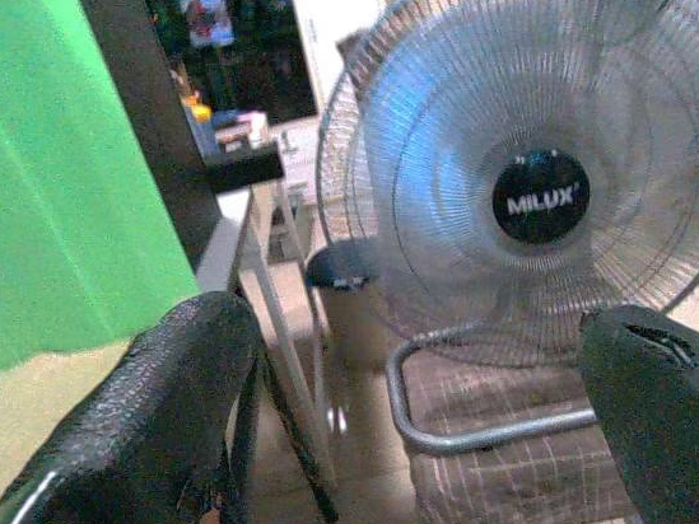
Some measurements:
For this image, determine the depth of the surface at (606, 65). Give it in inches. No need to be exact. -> ~17 inches
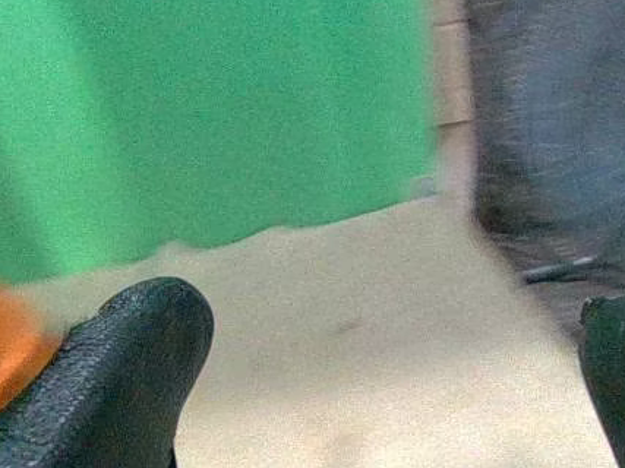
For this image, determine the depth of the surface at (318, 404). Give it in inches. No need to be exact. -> ~11 inches
